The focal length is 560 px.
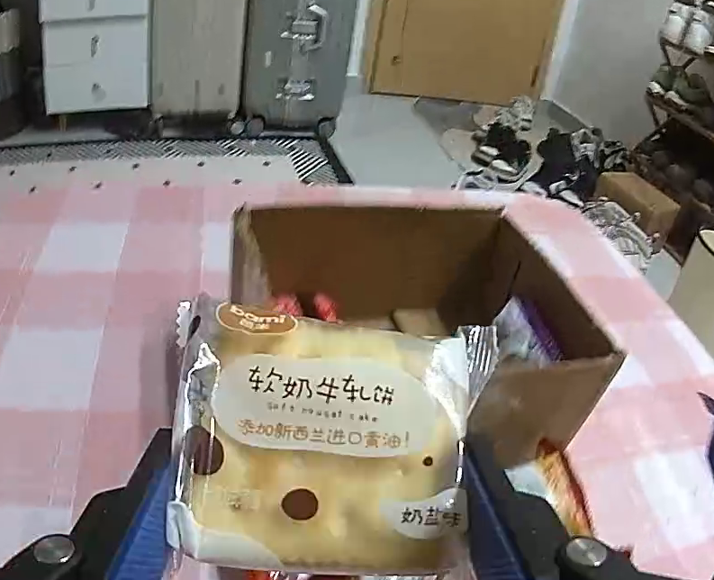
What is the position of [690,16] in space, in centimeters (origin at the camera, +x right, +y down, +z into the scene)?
(136.0, -109.7, 174.1)

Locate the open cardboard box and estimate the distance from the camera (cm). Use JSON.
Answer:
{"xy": [526, 275], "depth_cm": 47.0}

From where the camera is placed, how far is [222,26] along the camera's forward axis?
1.910 m

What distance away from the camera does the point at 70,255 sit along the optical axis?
20.90 inches

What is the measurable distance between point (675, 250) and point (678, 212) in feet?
0.523

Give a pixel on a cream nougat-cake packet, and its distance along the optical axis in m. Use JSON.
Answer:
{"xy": [323, 446], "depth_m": 0.097}

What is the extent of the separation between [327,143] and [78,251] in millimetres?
1817

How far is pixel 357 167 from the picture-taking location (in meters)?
2.107

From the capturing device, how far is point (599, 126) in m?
2.881

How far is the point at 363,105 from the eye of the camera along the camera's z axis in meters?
2.755

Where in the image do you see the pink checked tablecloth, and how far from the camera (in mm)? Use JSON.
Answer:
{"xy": [49, 311], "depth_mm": 458}

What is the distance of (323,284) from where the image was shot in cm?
49.3

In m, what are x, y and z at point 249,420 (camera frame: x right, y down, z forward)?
(-0.019, 0.024, 0.098)

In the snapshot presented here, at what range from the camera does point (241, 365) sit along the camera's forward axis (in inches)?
4.02

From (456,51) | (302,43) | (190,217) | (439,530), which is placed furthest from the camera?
(456,51)

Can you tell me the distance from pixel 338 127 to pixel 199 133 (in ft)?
2.108

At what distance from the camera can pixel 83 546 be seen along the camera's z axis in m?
0.069

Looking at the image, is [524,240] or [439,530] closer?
[439,530]

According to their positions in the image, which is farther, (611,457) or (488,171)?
(488,171)

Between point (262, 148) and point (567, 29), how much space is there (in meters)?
2.177
